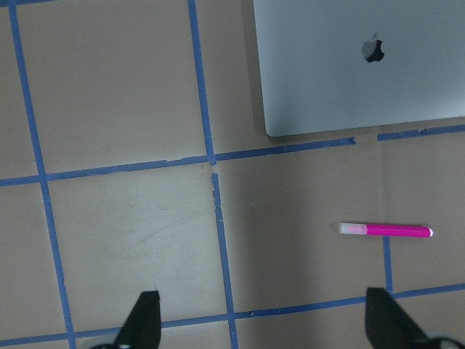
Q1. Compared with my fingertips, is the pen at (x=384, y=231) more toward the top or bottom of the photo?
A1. top

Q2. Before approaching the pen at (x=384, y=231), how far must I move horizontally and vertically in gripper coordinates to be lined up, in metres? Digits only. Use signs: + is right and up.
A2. [0.200, -0.058]

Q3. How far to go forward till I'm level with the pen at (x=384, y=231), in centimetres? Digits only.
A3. 31.9

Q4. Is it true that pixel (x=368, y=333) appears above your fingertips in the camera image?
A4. no

